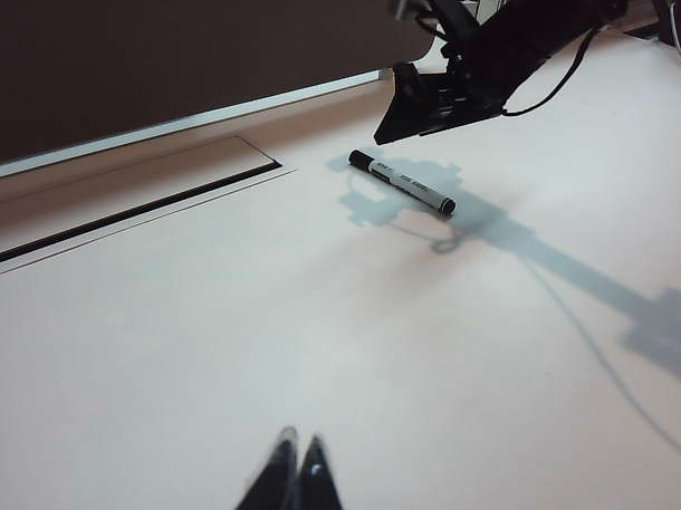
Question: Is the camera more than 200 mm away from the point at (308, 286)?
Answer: Yes.

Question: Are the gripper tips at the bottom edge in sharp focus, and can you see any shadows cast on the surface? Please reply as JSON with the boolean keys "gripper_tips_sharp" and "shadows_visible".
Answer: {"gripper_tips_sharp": false, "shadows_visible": true}

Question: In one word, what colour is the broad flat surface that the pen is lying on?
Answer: White

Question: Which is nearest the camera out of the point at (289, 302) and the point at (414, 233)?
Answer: The point at (289, 302).

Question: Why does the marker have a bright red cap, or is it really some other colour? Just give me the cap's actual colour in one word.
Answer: Black

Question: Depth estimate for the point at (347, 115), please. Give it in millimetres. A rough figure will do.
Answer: 699 mm.

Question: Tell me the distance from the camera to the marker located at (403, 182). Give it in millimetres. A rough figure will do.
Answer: 544 mm.

